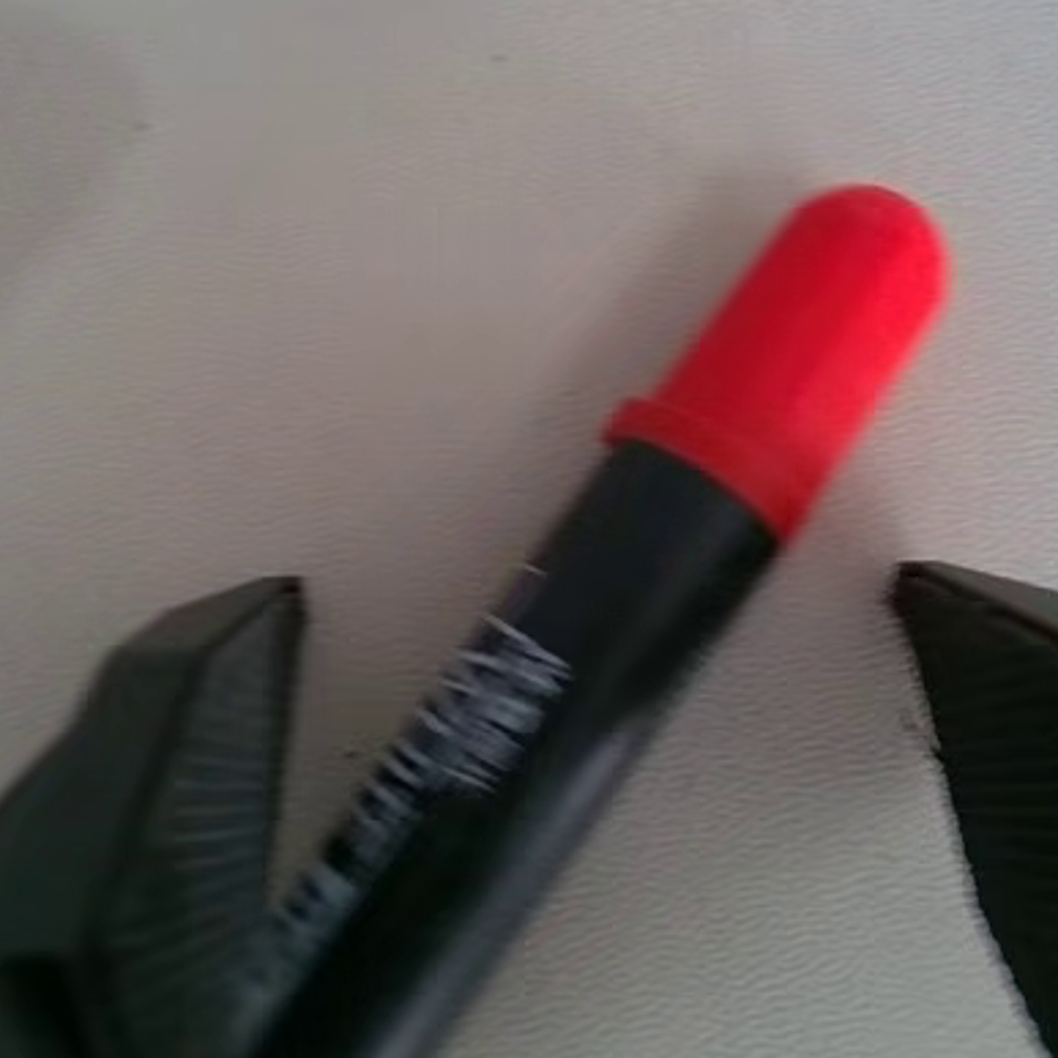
1. On a centred gripper, which side is a bumper pad against the red cap located at x=764, y=403 least needed, right or left?
left
2. Which side, left or right, should the arm veer to avoid clipping the red cap located at x=764, y=403?
left
